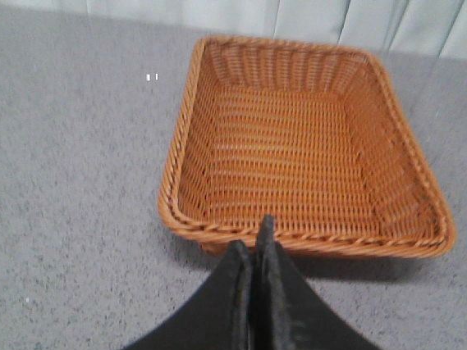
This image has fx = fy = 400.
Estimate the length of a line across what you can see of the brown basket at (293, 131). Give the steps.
Physical span: about 24.1 cm
Edges: (171, 143), (419, 150)
Span in the image = sqrt((419 - 171)^2 + (150 - 143)^2) = 248 px
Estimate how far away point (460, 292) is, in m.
0.367
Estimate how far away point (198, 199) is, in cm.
37.7
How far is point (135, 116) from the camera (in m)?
0.492
